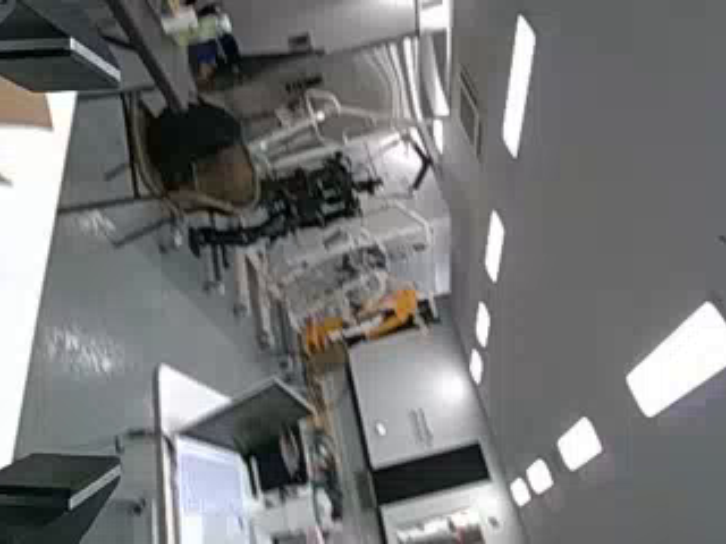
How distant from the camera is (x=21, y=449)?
1.555 metres

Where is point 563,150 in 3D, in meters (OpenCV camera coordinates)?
(1.435, -0.871, 3.523)

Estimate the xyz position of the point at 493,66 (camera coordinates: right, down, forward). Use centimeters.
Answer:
(118.6, -187.5, 447.7)

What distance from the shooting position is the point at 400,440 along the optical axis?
8.834 m

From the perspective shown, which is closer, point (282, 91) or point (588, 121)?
point (588, 121)

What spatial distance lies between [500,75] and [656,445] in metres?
3.187

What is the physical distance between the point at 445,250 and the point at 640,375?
16.342ft

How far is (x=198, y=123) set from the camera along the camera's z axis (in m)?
2.002

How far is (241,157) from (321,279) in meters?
3.038

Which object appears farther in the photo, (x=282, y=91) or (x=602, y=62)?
(x=282, y=91)

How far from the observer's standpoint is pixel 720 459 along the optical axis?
2617mm

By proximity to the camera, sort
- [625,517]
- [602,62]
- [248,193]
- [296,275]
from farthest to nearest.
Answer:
[296,275] > [625,517] > [602,62] > [248,193]

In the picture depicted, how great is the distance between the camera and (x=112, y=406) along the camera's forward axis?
6.846 ft

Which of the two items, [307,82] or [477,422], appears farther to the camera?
[477,422]

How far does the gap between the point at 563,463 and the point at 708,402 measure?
3.174 metres

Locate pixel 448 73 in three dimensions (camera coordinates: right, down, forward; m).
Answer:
(0.930, -2.182, 5.390)

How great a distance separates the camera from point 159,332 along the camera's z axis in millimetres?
2655

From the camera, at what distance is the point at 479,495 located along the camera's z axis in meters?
8.672

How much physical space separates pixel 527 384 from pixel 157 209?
187.68 inches

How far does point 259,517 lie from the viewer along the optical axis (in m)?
1.315

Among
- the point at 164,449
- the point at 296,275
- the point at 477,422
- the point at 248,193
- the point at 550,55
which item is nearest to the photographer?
the point at 164,449

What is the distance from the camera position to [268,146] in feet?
11.827

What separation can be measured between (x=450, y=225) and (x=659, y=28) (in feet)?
17.563
